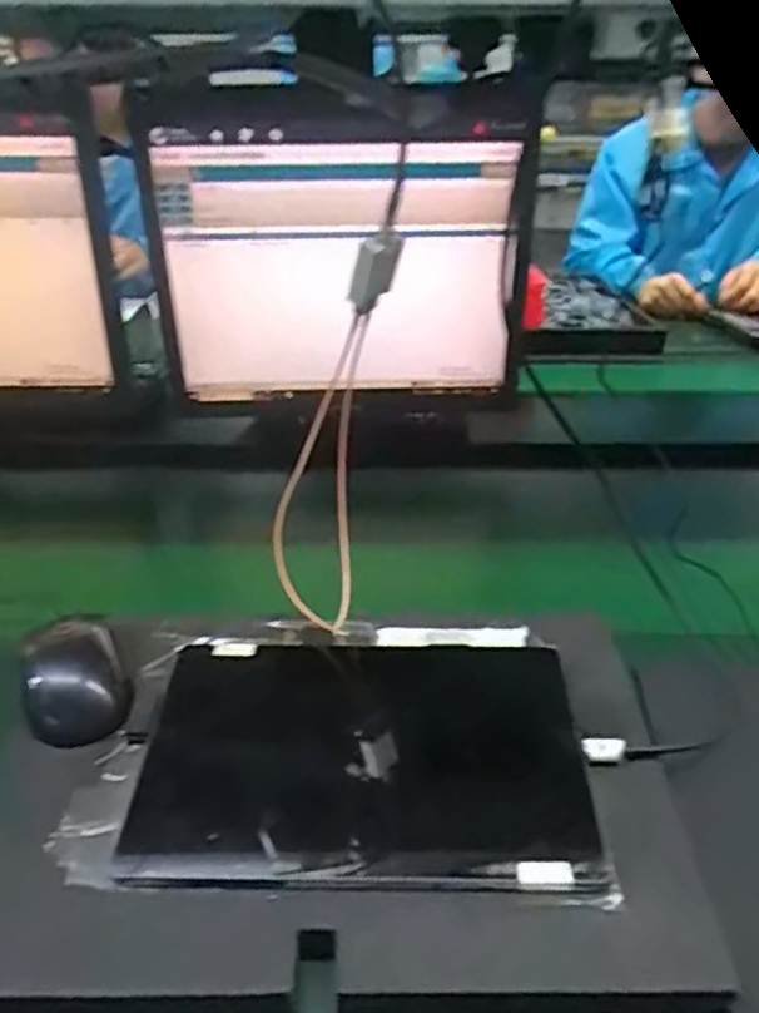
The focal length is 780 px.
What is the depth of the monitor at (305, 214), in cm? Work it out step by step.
Edge pixels: (147, 232), (532, 232)
True size ≈ 39.2 cm
Size in the image = 532 - 147 = 385 px
Distance = focal length * true size / size in the image = 780 * 39.2 / 385 = 79.4 cm
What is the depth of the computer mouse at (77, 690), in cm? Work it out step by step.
Edge pixels: (76, 616), (76, 747)
True size ≈ 8.5 cm
Size in the image = 747 - 616 = 131 px
Distance = focal length * true size / size in the image = 780 * 8.5 / 131 = 50.6 cm
